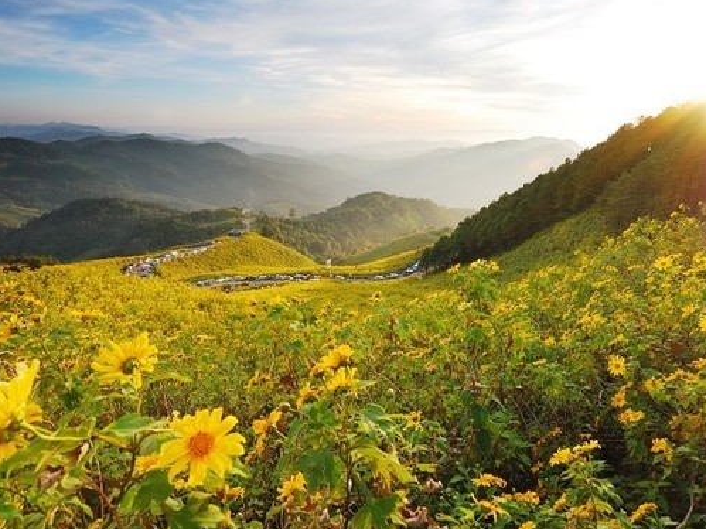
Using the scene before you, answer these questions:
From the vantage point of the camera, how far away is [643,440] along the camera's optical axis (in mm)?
4659

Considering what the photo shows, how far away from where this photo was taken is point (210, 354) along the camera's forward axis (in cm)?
877

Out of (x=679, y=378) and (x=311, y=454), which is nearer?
(x=311, y=454)

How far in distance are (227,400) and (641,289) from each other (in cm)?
744

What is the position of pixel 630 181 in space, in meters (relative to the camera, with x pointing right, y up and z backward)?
(20.30, 6.05, -36.61)

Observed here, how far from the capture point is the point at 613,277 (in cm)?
917

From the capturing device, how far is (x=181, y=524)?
1.79 meters

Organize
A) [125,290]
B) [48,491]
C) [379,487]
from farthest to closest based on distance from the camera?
1. [125,290]
2. [379,487]
3. [48,491]

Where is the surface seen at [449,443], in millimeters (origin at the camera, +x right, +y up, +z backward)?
(985, -1829, -5145)

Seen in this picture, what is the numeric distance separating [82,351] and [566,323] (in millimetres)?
6425

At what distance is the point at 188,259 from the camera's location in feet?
251

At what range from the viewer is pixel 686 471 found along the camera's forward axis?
4.24m

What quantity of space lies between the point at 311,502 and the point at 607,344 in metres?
3.76

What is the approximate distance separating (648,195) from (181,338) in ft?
119

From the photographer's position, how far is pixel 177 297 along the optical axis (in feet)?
81.6

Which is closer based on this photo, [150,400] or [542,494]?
[542,494]

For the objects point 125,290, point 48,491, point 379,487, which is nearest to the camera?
point 48,491

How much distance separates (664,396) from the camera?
13.1 ft

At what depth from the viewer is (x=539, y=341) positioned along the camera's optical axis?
5.77 m

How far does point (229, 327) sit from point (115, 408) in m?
3.22

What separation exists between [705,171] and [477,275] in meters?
36.0

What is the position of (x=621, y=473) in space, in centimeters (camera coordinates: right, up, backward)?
(262, -203, -487)

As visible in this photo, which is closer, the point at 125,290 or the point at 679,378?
the point at 679,378
